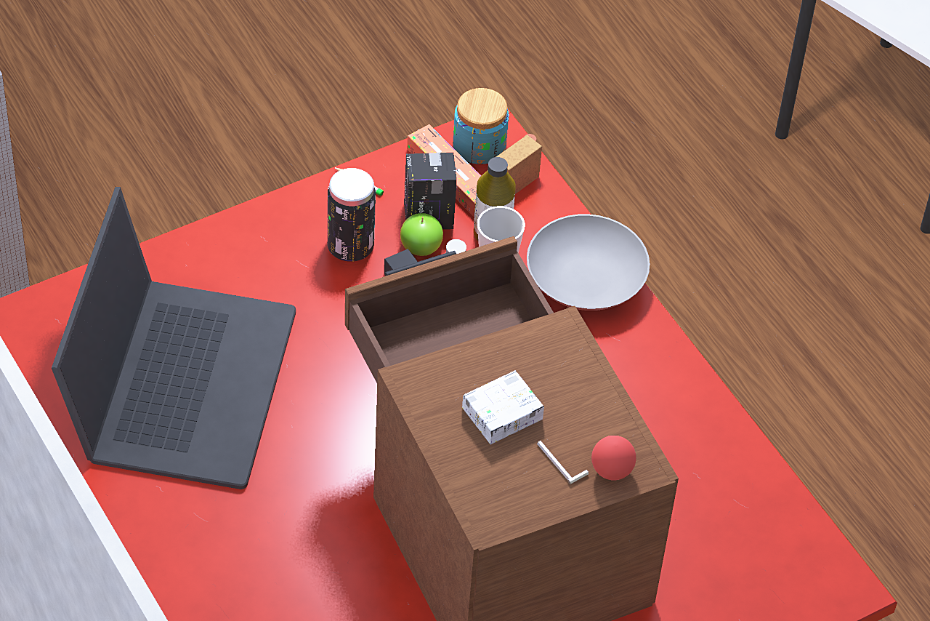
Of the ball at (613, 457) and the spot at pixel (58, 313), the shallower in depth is the ball at (613, 457).
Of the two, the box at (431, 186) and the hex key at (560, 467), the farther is the box.
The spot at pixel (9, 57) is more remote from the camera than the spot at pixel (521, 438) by 6.9 ft.
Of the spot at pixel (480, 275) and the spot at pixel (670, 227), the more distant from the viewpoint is the spot at pixel (670, 227).
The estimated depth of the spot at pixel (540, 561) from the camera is 11.4 ft.
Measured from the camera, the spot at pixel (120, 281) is 12.7 ft away.
